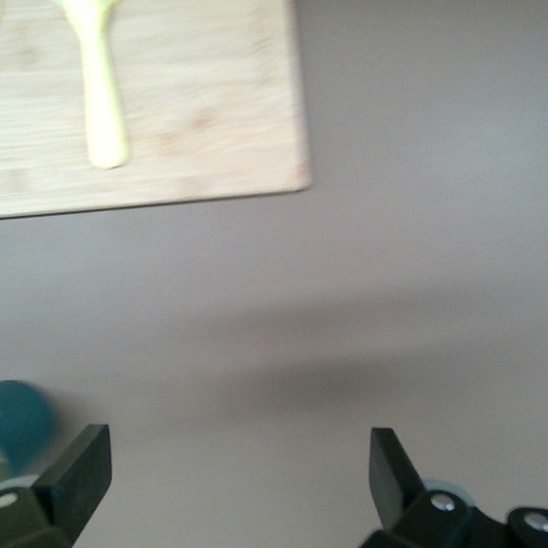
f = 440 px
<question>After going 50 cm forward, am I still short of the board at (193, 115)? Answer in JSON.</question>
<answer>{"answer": false}</answer>
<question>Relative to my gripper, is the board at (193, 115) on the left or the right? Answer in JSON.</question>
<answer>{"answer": "left"}</answer>
